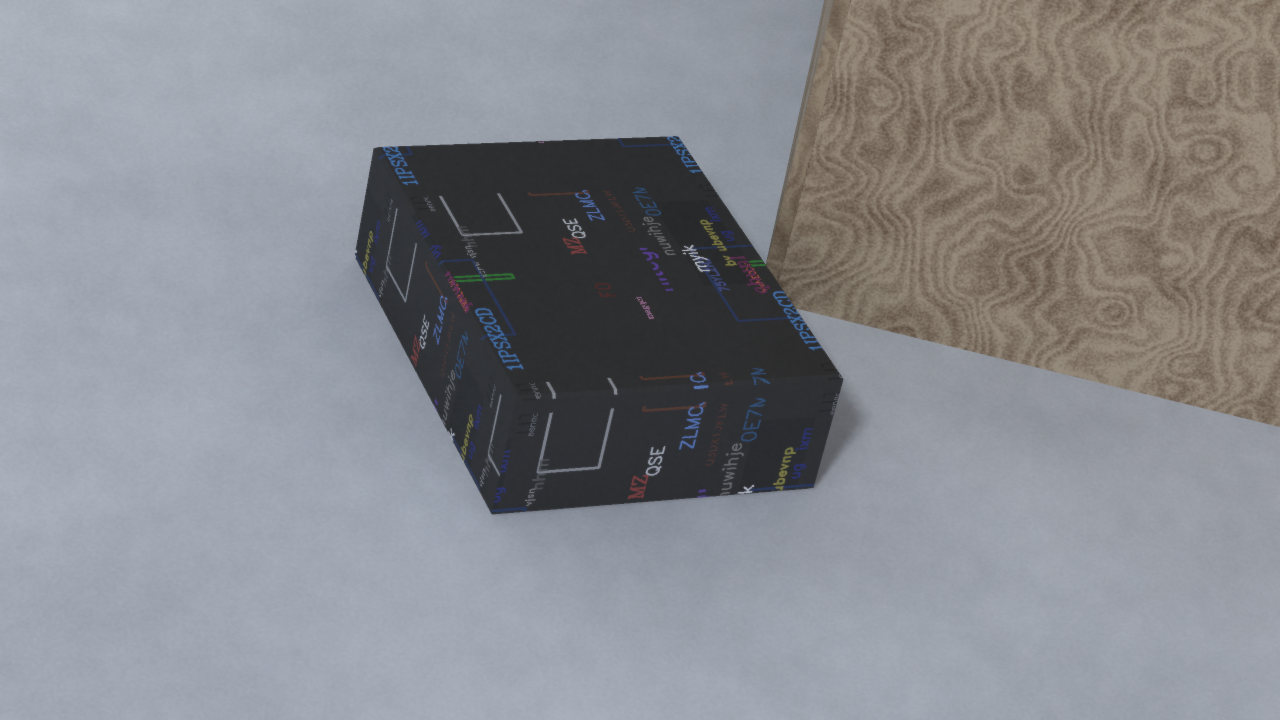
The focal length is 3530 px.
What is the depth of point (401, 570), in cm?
68.1
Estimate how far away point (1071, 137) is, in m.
0.752
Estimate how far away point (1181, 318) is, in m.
0.773
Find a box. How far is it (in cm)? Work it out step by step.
Location: (593, 323)
Edges: (396, 334), (790, 301)
Size in pixels = sqrt((790 - 396)**2 + (334 - 301)**2) = 395 px
True size ~ 8.3 cm
Depth = focal length * true size / size in pixels = 3530 * 8.3 / 395 = 74.2 cm
